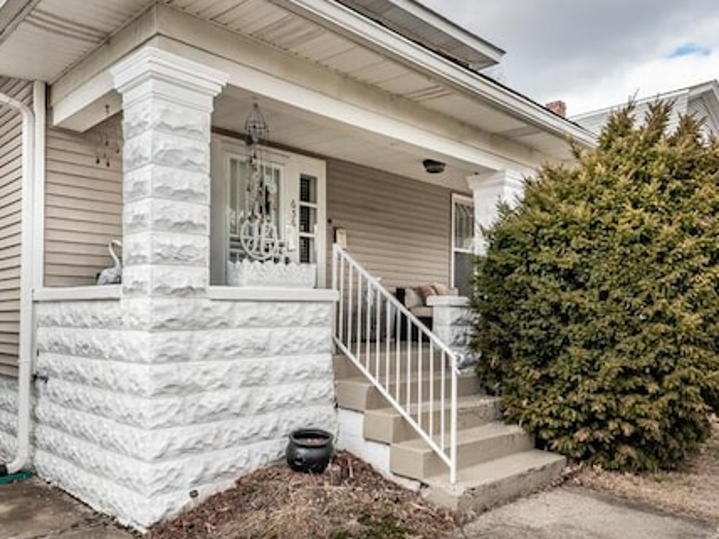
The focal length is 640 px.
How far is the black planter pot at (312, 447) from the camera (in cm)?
408.2
